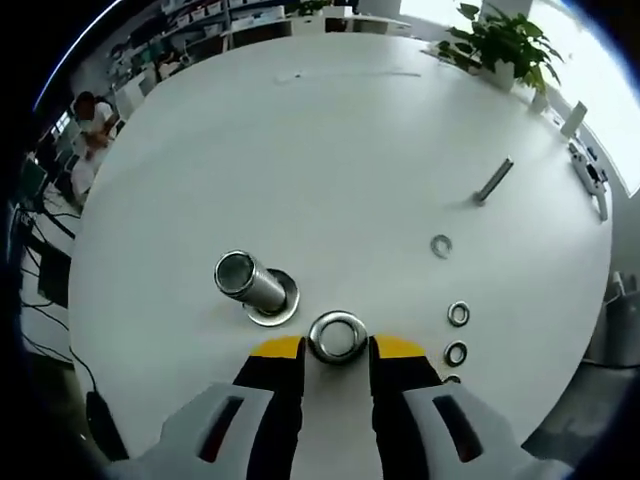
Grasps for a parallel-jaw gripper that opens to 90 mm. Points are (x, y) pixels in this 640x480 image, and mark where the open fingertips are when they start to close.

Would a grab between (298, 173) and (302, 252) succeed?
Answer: No

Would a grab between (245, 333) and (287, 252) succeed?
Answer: Yes

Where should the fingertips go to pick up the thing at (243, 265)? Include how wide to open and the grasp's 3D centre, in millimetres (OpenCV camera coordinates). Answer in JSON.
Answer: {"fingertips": [[231, 335], [283, 240]], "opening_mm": 63, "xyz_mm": [-43, 23, 111]}

